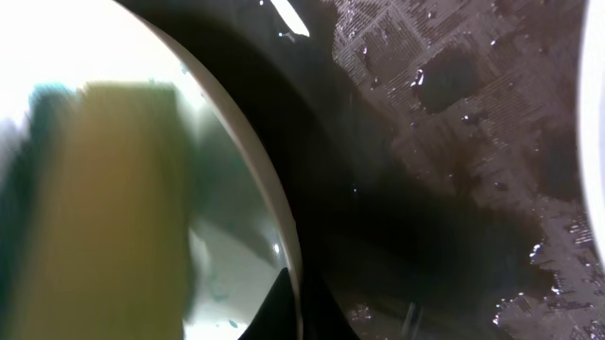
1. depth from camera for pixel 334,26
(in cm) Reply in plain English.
7.2 cm from the camera.
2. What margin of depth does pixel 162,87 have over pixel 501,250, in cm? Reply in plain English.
3.4 cm behind.
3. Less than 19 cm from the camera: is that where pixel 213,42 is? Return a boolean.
True
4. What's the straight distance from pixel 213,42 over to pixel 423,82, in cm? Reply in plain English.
My estimate is 6.2 cm.
